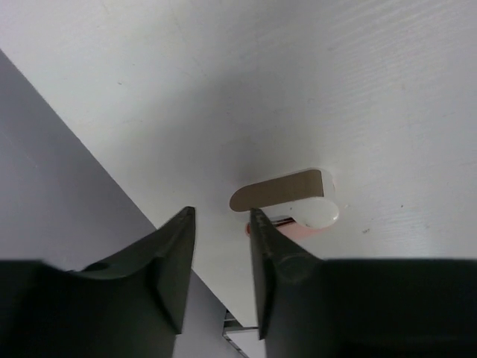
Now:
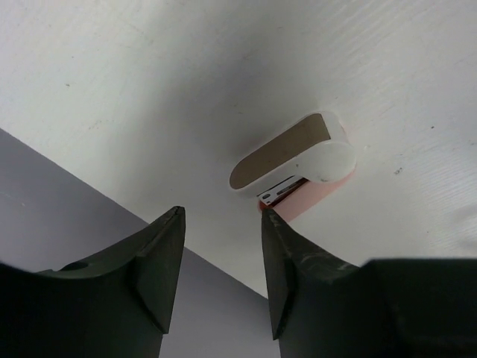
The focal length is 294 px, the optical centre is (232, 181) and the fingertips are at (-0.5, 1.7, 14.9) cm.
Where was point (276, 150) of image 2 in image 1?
[276, 189]
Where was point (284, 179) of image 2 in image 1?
[276, 215]
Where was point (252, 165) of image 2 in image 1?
[253, 195]
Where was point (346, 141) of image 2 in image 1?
[334, 200]
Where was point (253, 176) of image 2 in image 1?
[252, 205]
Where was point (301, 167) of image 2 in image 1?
[293, 210]
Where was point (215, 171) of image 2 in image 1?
[218, 188]
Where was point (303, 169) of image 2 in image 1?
[294, 213]
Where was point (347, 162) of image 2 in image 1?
[330, 217]
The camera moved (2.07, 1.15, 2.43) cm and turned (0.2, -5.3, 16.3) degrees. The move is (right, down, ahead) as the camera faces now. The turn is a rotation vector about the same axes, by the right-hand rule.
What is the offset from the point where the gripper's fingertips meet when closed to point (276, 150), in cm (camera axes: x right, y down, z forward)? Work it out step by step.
Same point in image 1: (276, 189)
Lens distortion: small
With the camera's turn undone = (276, 189) rotated by (-0.2, 5.3, -16.3) degrees = (305, 173)
Shift in x = 305 - 276 = 29 px
Pixels from centre = 305 - 232 = 73 px
Depth = (focal length * move right - pixels from centre * move ahead) / shift = (294 * 2.07 - 73 * 2.43) / 29 = (608.58 - 177.39) / 29 = 431.19 / 29 = 14.9 cm
Right of the camera = (x - centre x) * depth / focal length = (276 - 232) * 14.9 / 294 = 2.2 cm
Down from the camera = (y - centre y) * depth / focal length = (150 - 181) * 14.9 / 294 = -1.6 cm
From the fingertips = (right, down, depth) - fingertips = (2.2, -1.6, 14.9) - (-0.5, 1.7, 14.9) = (2.7, -3.3, 0.0) cm
Would the fingertips close on that exact spot? no
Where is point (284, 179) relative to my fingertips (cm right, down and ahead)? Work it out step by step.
Same point in image 1: (276, 215)
Lens distortion: small
With the camera's turn undone = (276, 215) rotated by (-0.2, 5.3, -16.3) degrees = (312, 199)
Shift in x = 312 - 284 = 28 px
Pixels from centre = 312 - 232 = 80 px
Depth = (focal length * move right - pixels from centre * move ahead) / shift = (294 * 2.07 - 80 * 2.43) / 28 = (608.58 - 194.4) / 28 = 414.18 / 28 = 14.8 cm
Right of the camera = (x - centre x) * depth / focal length = (284 - 232) * 14.8 / 294 = 2.6 cm
Down from the camera = (y - centre y) * depth / focal length = (179 - 181) * 14.8 / 294 = -0.1 cm
From the fingertips = (right, down, depth) - fingertips = (2.6, -0.1, 14.8) - (-0.5, 1.7, 14.9) = (3.1, -1.8, -0.1) cm
Would the fingertips close on that exact spot? maybe
